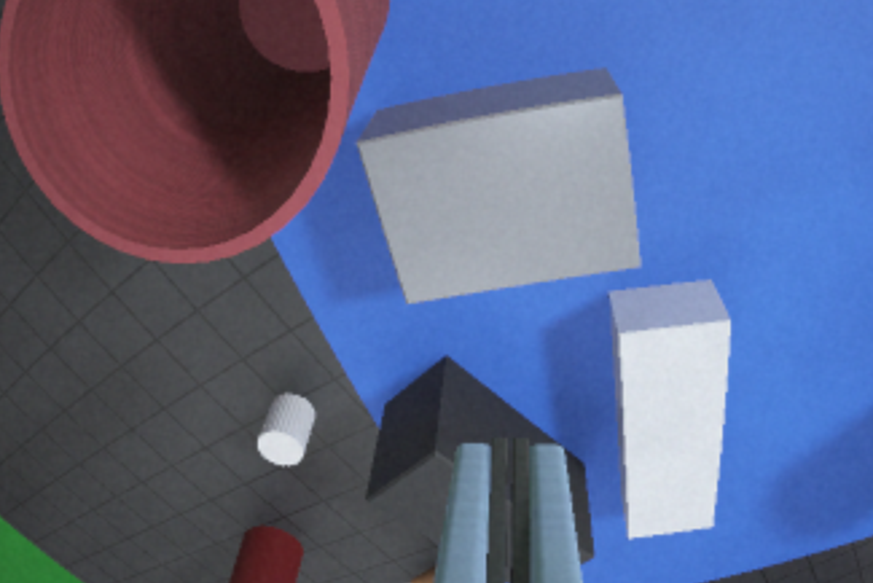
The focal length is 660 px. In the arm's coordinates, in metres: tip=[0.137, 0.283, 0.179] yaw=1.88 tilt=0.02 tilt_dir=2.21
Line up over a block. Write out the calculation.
Block: pixel (503, 184)
Going straight down, the gripper lands at: (509, 188)
Gap right in the image ~ -0.002 m
Gap up in the image ~ 0.002 m
Image right, in the arm's axes = (cos(yaw), sin(yaw)) = (cos(1.88), sin(1.88)) = (-0.304, 0.953)
Image up, in the arm's axes = (-sin(yaw), cos(yaw)) = (-0.953, -0.304)
Move = gap right * image right + gap up * image up = -0.002 * (-0.304, 0.953) + 0.002 * (-0.953, -0.304) = (-0.001, -0.003) m
New position = tip + move = (0.137, 0.283) + (-0.001, -0.003) = (0.136, 0.280) m
Distance to move = sqrt((-0.001)**2 + (-0.003)**2) = 0.003 m
Lined up already (within 0.02 m)? 0.003 < 0.02, so yes
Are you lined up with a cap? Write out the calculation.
Cap: pixel (286, 431)
Going straight down, the gripper lands at: (509, 188)
Gap right in the image ~ -0.088 m
Gap up in the image ~ -0.106 m
Image right, in the arm's axes = (cos(yaw), sin(yaw)) = (cos(1.88), sin(1.88)) = (-0.304, 0.953)
Image up, in the arm's axes = (-sin(yaw), cos(yaw)) = (-0.953, -0.304)
Move = gap right * image right + gap up * image up = -0.088 * (-0.304, 0.953) + (-0.106) * (-0.953, -0.304) = (0.128, -0.052) m
New position = tip + move = (0.137, 0.283) + (0.128, -0.052) = (0.265, 0.231) m
Distance to move = sqrt(0.128**2 + (-0.052)**2) = 0.138 m
Lined up (within 0.02 m)? 0.138 >= 0.02, so no
